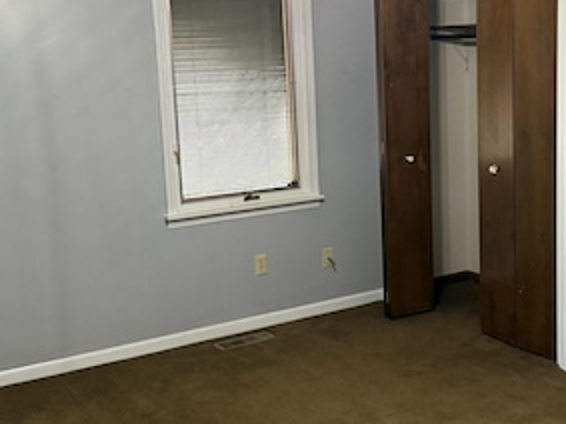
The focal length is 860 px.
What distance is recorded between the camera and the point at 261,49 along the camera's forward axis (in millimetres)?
4857

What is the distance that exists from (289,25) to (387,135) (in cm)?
83

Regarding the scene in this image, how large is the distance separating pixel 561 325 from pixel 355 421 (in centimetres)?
117

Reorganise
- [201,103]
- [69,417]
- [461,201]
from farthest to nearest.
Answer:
[461,201] > [201,103] > [69,417]

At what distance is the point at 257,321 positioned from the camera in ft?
16.3

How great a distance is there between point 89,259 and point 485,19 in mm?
2350

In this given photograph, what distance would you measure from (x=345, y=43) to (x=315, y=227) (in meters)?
1.09

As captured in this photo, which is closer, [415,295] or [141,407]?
[141,407]

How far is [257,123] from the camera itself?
4.91 meters

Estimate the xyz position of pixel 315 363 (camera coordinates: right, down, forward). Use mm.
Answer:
(168, 760, 4391)

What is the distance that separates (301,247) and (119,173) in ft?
3.77

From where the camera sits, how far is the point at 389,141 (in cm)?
483

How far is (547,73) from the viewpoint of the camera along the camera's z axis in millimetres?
4002

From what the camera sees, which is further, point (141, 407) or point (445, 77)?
point (445, 77)

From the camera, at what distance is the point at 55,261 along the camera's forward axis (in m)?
4.43

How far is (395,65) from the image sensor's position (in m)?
4.75

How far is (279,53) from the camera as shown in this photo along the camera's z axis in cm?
491

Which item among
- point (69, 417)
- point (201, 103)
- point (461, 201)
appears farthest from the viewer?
point (461, 201)

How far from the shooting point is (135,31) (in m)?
4.45

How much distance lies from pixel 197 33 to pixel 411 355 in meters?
2.05

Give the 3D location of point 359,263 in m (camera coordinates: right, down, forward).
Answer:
(0.47, 0.31, 5.25)

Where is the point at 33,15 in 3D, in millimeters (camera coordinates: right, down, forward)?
(-1177, -939, 4224)
